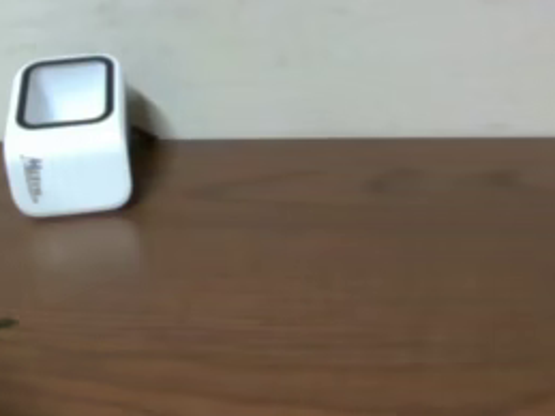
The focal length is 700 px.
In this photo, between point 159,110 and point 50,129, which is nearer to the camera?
point 50,129

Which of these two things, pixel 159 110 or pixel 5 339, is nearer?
pixel 5 339

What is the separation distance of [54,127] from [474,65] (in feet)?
1.089

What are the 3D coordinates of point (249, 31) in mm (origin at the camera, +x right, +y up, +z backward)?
(-24, 144, -579)

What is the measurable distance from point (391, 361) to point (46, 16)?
0.421 metres

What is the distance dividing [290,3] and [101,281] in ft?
0.900

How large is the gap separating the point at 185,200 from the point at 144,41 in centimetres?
15.4

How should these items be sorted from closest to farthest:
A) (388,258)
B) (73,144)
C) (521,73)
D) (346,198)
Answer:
(388,258) < (73,144) < (346,198) < (521,73)

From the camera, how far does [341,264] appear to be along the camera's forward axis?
1.445ft

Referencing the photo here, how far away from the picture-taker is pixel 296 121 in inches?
24.07

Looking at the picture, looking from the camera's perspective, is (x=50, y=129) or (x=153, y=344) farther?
(x=50, y=129)

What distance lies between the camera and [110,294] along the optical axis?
423 millimetres

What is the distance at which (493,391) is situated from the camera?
1.103 ft

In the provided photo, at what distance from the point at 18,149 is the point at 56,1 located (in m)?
0.164

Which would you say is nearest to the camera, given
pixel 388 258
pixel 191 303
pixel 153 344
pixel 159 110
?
pixel 153 344

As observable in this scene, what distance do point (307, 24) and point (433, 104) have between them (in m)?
0.124

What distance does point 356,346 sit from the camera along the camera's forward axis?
370 millimetres

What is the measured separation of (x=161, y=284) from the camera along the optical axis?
430 mm

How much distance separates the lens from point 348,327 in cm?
38.5

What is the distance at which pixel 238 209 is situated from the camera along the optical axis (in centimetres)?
51.1

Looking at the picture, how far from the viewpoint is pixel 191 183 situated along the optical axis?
0.555m

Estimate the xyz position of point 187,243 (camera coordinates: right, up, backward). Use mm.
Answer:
(-62, -25, -474)

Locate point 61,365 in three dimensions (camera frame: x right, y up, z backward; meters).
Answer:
(-0.117, -0.085, -0.367)
